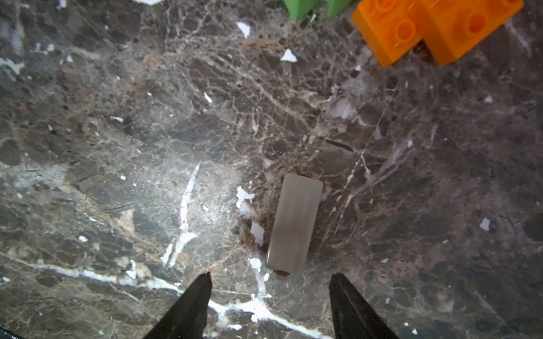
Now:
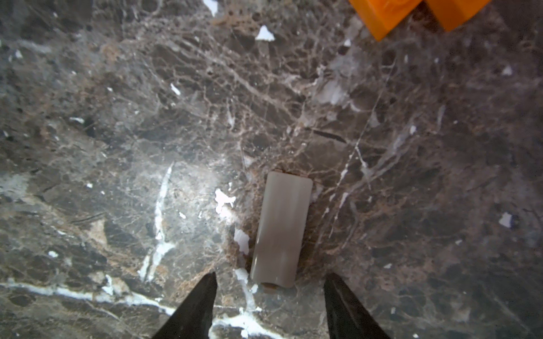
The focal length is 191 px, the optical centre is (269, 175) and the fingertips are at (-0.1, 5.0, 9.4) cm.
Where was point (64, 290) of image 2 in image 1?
[90, 272]
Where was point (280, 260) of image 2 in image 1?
[291, 251]
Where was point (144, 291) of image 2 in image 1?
[164, 276]
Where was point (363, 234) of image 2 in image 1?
[364, 231]
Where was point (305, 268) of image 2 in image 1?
[312, 260]
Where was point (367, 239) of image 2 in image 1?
[367, 236]
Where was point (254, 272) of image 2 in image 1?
[268, 261]
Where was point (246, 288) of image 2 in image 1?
[259, 276]
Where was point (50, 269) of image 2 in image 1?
[78, 252]
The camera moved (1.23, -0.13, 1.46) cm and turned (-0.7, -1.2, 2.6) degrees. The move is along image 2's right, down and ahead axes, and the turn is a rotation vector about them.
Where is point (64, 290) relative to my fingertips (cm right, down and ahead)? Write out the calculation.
In image 1: (90, 272)
Lens distortion: small
Without the rotation = (90, 272) rotated by (0.7, 1.2, -2.6) degrees = (103, 275)
Disparity in x = 103 − 64 = 39 px
Pixels from centre = 103 − 269 = -166 px
Depth = (focal length × move right − pixels from centre × move ahead) ÷ disparity = (191 × 1.23 − (-166) × 1.46) ÷ 39 = (234.93 − (-242.36)) ÷ 39 = 477.29 ÷ 39 = 12.2 cm
Right of the camera ≈ -13.2 cm
Down from the camera ≈ 6.9 cm
Offset = (right, down, depth) − fingertips = (-13.2, 6.9, 12.2) − (-0.1, 5.0, 9.4) = (-13.1, 1.9, 2.8) cm
Between the fingers? no
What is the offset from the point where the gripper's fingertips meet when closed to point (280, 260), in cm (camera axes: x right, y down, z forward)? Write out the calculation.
In image 1: (291, 251)
Lens distortion: small
Without the rotation = (291, 251) rotated by (0.7, 1.2, -2.6) degrees = (298, 247)
Disparity in x = 298 − 280 = 18 px
Pixels from centre = 298 − 269 = 29 px
Depth = (focal length × move right − pixels from centre × move ahead) ÷ disparity = (191 × 1.23 − 29 × 1.46) ÷ 18 = (234.93 − 42.34) ÷ 18 = 192.59 ÷ 18 = 10.7 cm
Right of the camera ≈ 0.6 cm
Down from the camera ≈ 4.5 cm
Offset = (right, down, depth) − fingertips = (0.6, 4.5, 10.7) − (-0.1, 5.0, 9.4) = (0.7, -0.5, 1.3) cm
Between the fingers? maybe
